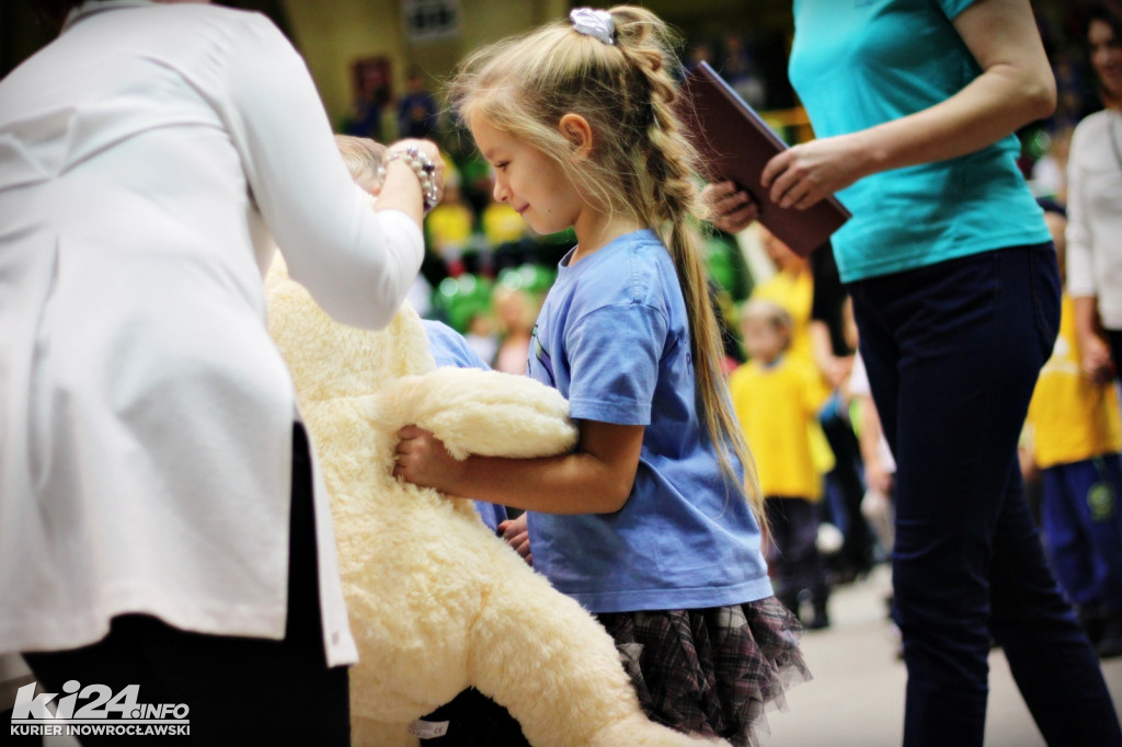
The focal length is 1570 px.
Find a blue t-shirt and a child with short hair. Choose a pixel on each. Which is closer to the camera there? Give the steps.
Blue t-shirt: pixel (678, 466), depth ~ 192.6 cm
Child with short hair: pixel (785, 449), depth ~ 456.3 cm
Comparison: 192.6 < 456.3
Closer to the camera: blue t-shirt
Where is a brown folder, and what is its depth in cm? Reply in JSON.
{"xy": [747, 158], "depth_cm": 209.6}
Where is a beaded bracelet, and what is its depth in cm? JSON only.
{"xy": [418, 170], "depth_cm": 181.1}
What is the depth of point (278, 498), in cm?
153.4
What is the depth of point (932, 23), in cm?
205.3
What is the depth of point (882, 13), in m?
2.07
